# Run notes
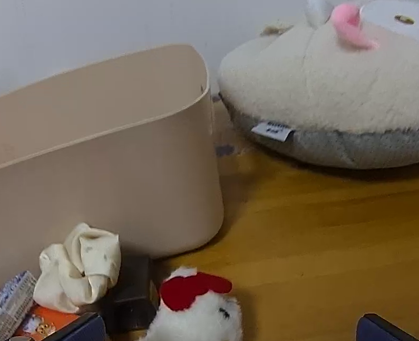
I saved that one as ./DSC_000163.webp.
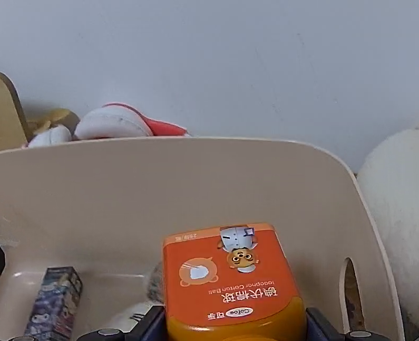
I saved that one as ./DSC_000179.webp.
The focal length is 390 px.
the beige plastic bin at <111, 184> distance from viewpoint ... 0.268m
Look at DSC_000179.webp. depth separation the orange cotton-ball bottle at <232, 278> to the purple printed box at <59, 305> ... 0.129m
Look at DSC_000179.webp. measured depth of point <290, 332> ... 0.114m
